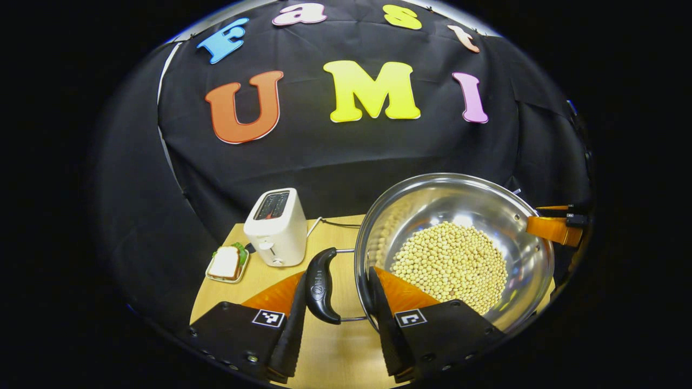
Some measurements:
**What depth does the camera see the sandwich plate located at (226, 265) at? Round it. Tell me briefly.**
Maybe 37cm.

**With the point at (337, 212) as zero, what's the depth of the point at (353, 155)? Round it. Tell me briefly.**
Roughly -11cm.

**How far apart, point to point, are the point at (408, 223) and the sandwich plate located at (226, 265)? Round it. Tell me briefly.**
Looks like 49cm.

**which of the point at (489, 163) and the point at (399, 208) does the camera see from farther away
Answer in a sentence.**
I think the point at (489, 163).

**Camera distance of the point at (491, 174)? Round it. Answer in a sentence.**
It's 67cm away.

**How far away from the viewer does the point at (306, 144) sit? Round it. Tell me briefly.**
Roughly 58cm.

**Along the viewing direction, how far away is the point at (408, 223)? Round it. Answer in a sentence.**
The camera is 21cm from the point at (408, 223).

